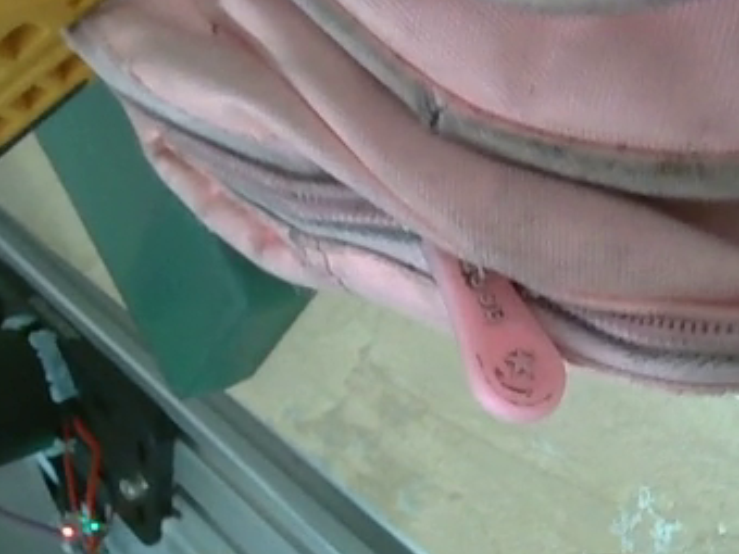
pixel (605, 361) distance from lens (inches): 5
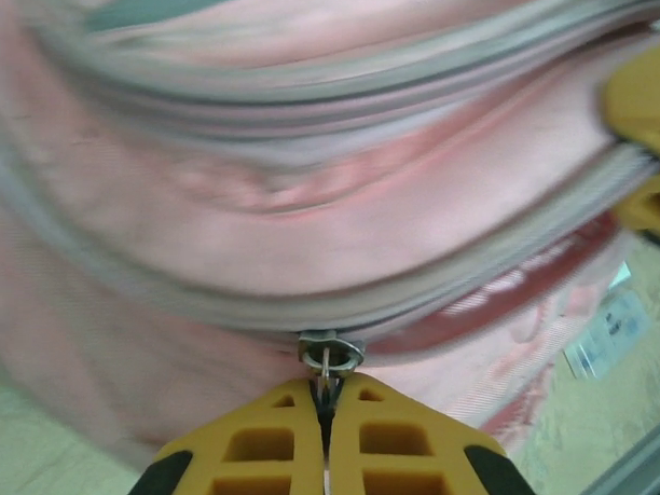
pixel (649, 201) distance from lens (inches): 4
